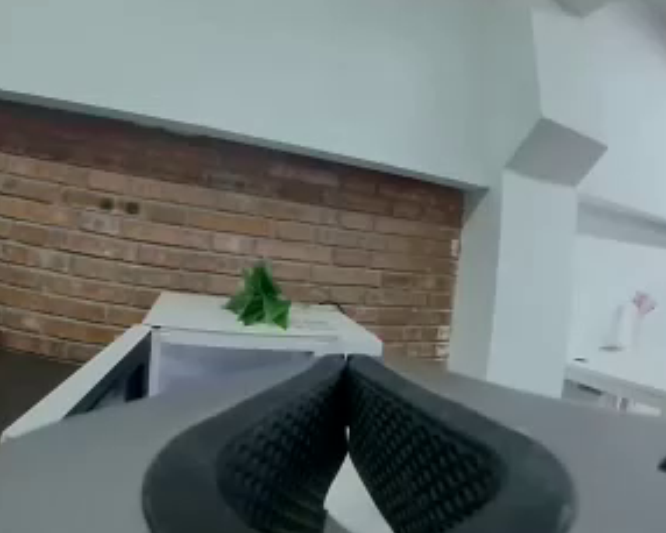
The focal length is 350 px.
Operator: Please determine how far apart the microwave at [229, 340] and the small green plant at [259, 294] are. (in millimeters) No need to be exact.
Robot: 115 mm.
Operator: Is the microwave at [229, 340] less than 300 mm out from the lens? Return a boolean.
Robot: False
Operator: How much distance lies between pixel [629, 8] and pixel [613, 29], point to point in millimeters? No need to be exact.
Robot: 491 mm.
